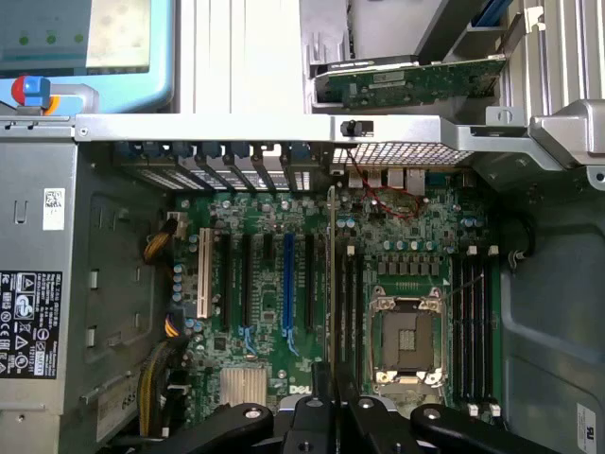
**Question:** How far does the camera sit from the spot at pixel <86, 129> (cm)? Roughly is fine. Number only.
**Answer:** 23

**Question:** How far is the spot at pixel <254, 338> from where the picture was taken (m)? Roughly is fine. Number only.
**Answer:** 0.37

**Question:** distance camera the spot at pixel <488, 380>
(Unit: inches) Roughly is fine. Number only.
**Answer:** 14

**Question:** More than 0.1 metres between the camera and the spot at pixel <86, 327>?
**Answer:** yes

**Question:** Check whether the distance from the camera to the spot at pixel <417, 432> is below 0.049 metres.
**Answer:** no

